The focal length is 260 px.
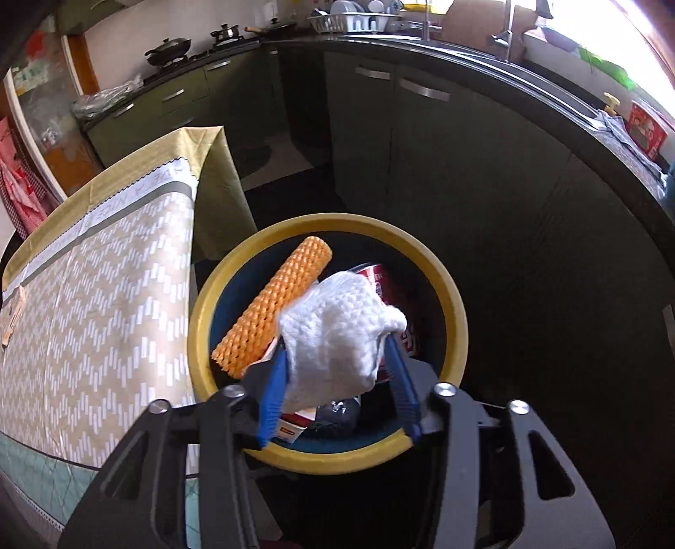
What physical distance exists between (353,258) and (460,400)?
0.705 ft

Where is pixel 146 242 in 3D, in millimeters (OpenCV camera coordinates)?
(-179, -34, 199)

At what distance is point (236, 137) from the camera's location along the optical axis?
1.526 metres

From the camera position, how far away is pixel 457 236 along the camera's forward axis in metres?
0.514

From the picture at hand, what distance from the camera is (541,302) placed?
1.128 ft

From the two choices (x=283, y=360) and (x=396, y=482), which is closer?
(x=283, y=360)

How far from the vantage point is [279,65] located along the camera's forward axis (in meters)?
1.034

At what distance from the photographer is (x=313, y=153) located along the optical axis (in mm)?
1240

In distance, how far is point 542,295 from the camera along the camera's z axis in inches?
13.22

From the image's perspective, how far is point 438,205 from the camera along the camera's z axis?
530 mm

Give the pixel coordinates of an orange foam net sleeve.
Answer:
(274, 308)

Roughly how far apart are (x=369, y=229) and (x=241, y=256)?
129mm

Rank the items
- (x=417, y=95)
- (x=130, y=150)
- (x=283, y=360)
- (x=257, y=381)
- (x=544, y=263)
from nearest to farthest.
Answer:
(x=257, y=381), (x=283, y=360), (x=544, y=263), (x=417, y=95), (x=130, y=150)

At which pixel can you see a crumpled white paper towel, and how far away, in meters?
(338, 334), 0.115 meters

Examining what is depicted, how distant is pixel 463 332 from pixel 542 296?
29.9 cm

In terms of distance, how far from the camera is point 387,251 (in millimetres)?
253

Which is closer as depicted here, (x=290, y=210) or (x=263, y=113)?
(x=290, y=210)

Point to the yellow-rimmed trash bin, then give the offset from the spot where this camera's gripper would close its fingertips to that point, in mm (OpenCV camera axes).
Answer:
[458,321], offset (97, -2, 58)

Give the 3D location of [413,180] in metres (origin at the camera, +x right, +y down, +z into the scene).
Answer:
(0.193, -0.239, 0.581)

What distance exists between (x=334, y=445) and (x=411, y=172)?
0.586 meters

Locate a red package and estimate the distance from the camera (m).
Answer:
(392, 292), 0.245 m
